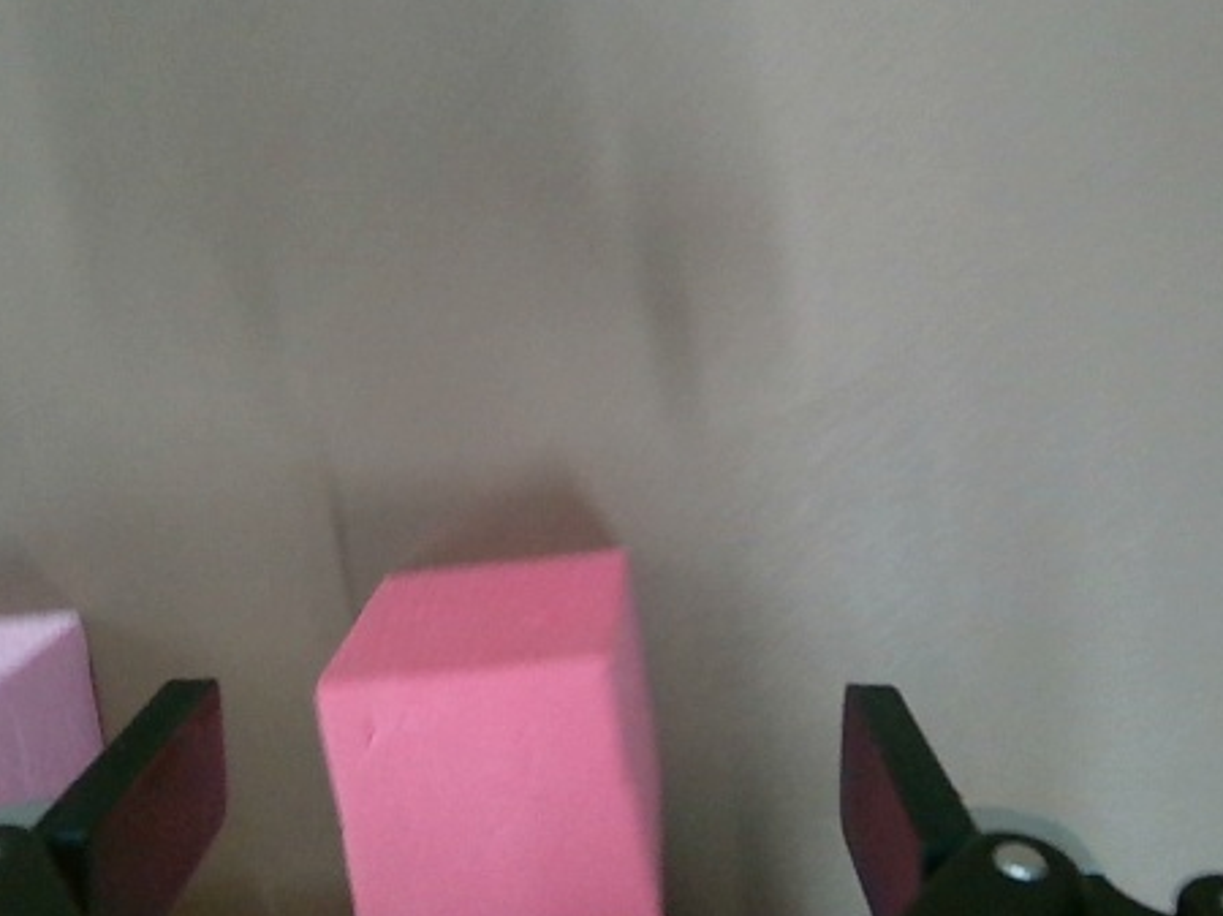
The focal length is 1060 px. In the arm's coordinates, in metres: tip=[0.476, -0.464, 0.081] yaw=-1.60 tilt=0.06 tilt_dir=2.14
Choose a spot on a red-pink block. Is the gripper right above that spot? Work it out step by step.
Red-pink block: at (485, 699)
Spot straight below the gripper: (554, 644)
Gap right in the image ≈ -0.013 m
Gap up in the image ≈ -0.007 m
Image right, in the arm's axes = (cos(yaw), sin(yaw)) = (cos(-1.60), sin(-1.60)) = (-0.029, -1.000)
Image up, in the arm's axes = (-sin(yaw), cos(yaw)) = (1.000, -0.029)
Move = gap right * image right + gap up * image up = -0.013 * (-0.029, -1.000) + (-0.007) * (1.000, -0.029) = (-0.007, 0.013) m
New position = tip + move = (0.476, -0.464) + (-0.007, 0.013) = (0.469, -0.451) m
Distance to move = sqrt((-0.007)^2 + 0.013^2) = 0.015 m
Lined up (within 0.02 m)? 0.015 < 0.02, so yes
